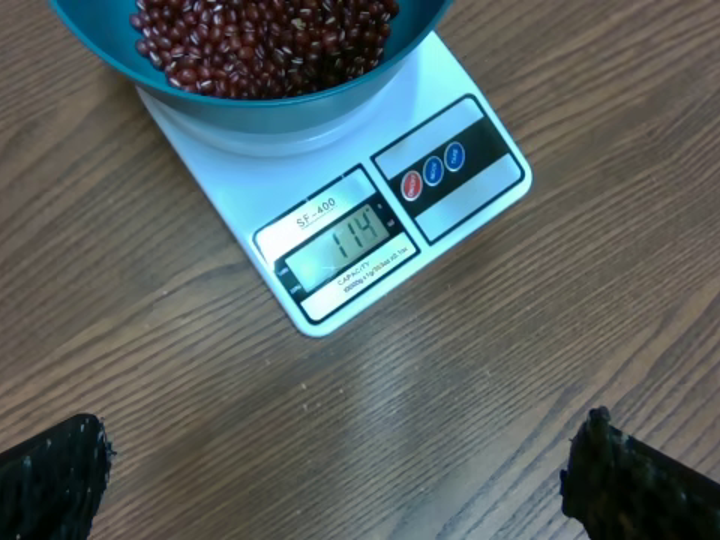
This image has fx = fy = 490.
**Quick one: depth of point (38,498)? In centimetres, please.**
around 7.3 cm

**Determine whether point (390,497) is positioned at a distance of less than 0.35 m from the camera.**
yes

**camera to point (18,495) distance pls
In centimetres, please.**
around 6.8 cm

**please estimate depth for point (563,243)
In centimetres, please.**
around 27.8 cm

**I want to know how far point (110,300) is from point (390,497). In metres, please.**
around 0.176 m

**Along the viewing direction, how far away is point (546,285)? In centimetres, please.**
around 27.3 cm

